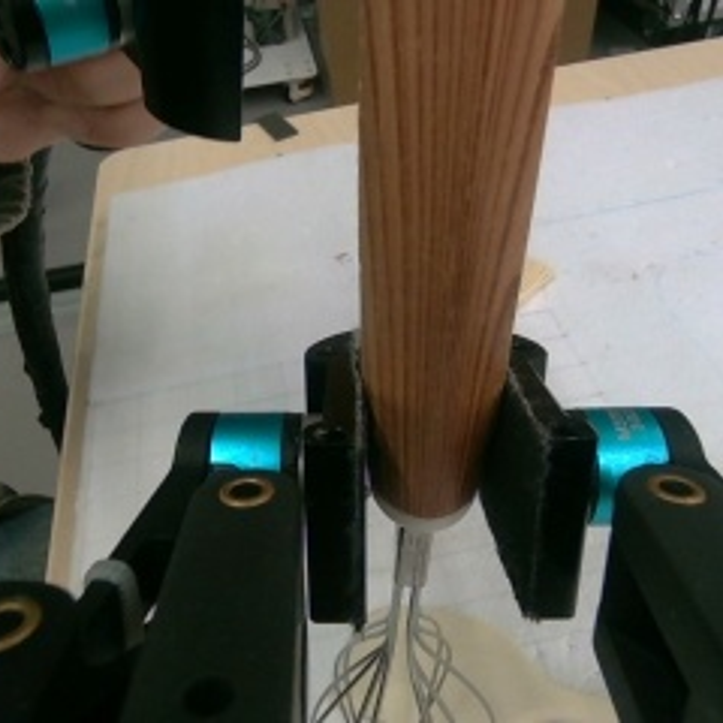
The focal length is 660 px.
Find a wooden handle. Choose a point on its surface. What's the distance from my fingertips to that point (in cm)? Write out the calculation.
Where the fingertips would meet: pixel (404, 410), depth ≈ 11.2 cm
Wooden handle: pixel (456, 52), depth ≈ 6.5 cm
Forward = object depth - fingertip depth = 6.5 - 11.2 = -4.7 cm
Right of the fingertips ≈ 0.1 cm
Down from the fingertips ≈ -3.9 cm
Distance = sqrt(forward^2 + right^2 + down^2) = sqrt((-4.7)^2 + 0.1^2 + (-3.9)^2) = 6.1 cm
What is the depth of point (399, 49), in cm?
6.7
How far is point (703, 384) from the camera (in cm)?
29.7
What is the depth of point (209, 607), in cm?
5.4
